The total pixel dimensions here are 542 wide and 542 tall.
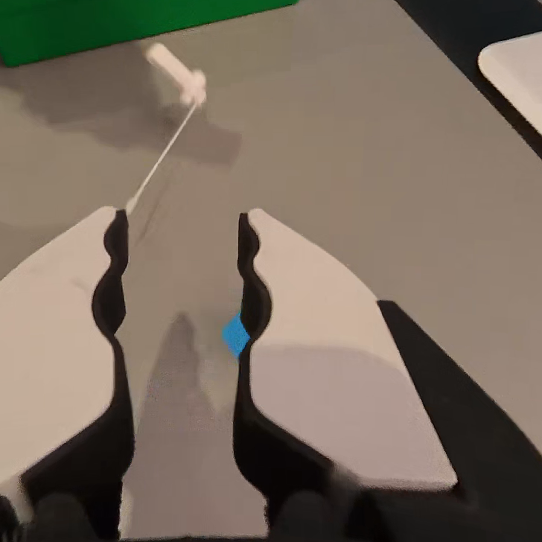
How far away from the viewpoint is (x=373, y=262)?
31.5 cm

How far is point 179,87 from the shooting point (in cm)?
37.0

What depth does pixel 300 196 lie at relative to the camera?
333mm

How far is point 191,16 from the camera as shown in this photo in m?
0.395

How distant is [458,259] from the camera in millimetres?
323

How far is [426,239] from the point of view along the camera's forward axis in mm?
328

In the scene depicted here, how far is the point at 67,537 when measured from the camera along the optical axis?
56 mm
